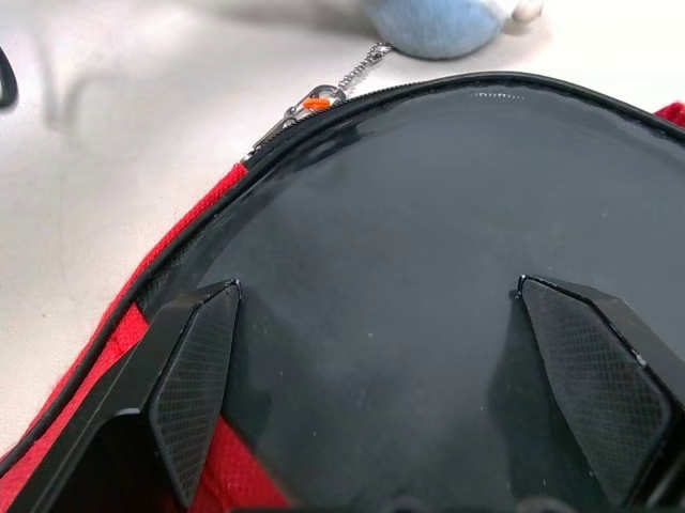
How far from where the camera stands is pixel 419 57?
7.10 inches

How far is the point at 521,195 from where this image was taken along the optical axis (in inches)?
4.87

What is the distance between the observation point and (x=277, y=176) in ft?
0.396

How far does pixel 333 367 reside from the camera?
9.7 centimetres

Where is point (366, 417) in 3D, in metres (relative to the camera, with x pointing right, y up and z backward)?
(0.006, -0.035, -0.091)

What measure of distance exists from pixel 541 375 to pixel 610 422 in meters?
0.024

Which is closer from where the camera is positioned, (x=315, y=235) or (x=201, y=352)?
(x=201, y=352)

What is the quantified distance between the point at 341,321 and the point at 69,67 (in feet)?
0.582

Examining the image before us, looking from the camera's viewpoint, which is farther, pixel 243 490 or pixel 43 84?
pixel 43 84

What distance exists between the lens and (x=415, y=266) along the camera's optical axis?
11.1cm

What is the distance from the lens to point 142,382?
0.200 ft

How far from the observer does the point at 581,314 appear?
7.8 cm

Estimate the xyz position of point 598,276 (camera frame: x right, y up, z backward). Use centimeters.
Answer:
(6.8, -0.5, -10.9)

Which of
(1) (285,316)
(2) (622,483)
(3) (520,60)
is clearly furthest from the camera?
(3) (520,60)

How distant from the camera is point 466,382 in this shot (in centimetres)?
9.5

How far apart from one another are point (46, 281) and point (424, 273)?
10.9 cm

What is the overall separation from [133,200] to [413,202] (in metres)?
0.093

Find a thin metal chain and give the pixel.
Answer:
(349, 78)
